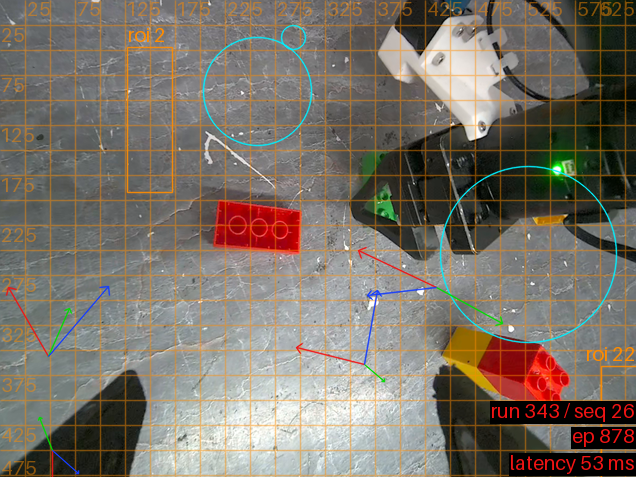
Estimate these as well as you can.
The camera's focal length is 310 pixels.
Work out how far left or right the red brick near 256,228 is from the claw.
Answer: Left by 2.6 centimetres.
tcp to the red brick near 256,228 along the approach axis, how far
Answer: 14.2 centimetres.
